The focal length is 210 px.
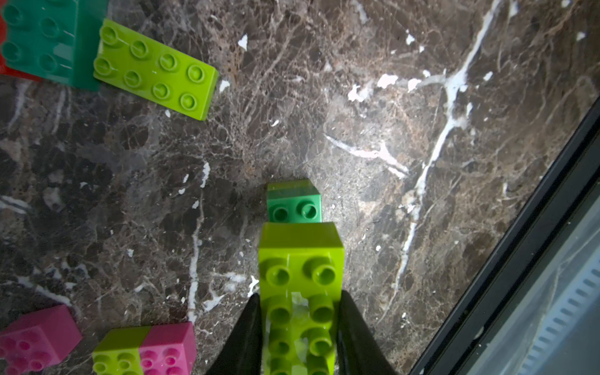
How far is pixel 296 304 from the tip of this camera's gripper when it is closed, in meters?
0.019

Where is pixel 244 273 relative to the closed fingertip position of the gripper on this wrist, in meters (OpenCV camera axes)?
(-0.040, 0.018, 0.074)

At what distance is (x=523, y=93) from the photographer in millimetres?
160

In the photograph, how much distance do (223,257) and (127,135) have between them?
10.4 cm

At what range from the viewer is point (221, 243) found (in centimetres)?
16.2

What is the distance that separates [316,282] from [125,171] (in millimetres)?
148

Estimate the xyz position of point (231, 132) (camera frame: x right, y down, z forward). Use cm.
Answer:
(-4.4, -3.2, 14.6)

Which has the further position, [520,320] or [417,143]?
[520,320]

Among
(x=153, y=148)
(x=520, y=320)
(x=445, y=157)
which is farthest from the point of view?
(x=520, y=320)

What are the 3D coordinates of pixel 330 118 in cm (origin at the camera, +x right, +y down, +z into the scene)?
(2.6, -4.3, 15.0)

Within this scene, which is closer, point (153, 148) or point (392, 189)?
point (153, 148)

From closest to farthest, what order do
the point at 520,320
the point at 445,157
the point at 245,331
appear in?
1. the point at 245,331
2. the point at 445,157
3. the point at 520,320

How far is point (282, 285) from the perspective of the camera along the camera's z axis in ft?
0.245

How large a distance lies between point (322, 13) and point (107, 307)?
0.256 metres

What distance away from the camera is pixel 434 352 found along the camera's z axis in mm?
207

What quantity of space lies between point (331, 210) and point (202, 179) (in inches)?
3.88

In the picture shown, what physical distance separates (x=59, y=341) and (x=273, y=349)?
18.3 centimetres

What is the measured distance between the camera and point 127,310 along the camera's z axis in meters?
0.166

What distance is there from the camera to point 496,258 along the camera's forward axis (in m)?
0.189

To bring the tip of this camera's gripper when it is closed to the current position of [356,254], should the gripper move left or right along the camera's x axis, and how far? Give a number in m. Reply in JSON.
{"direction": "right", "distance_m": 0.051}

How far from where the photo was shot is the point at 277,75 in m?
0.141

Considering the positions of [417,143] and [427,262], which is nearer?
[417,143]

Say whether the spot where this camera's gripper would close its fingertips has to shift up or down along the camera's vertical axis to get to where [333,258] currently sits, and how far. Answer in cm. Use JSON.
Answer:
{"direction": "up", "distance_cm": 2.5}

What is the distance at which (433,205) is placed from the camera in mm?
173

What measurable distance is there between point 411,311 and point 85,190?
277 millimetres

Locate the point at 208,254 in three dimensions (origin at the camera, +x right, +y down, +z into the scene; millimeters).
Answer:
(-67, 52, 163)

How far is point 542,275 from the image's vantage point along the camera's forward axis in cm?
19.7
